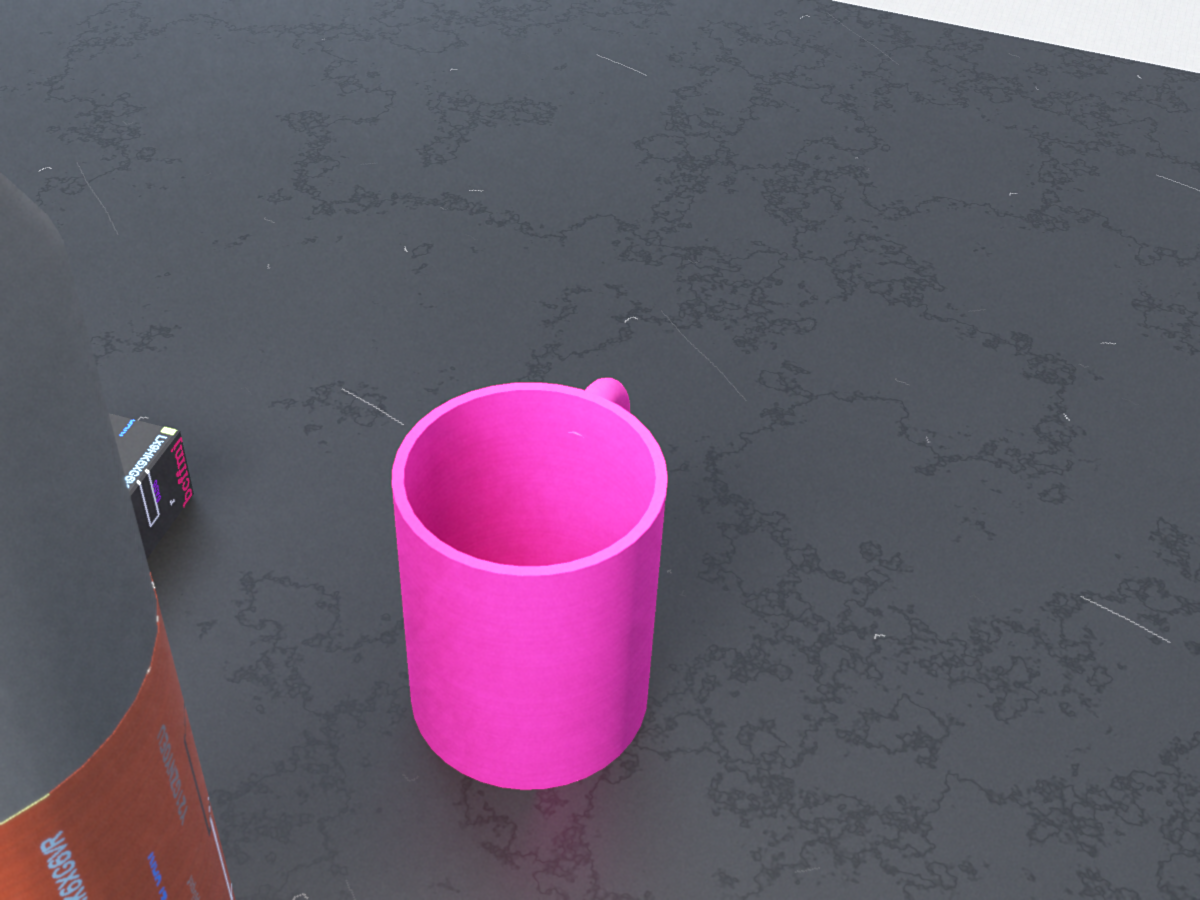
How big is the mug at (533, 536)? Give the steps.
Actual size ≈ 11.7 cm
Edge pixels: (521, 383), (555, 786)
Size in the image = √((555 - 521)² + (786 - 383)²) = 404 px
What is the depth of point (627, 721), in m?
0.438
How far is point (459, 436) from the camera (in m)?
0.424
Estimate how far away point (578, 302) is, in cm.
60.2
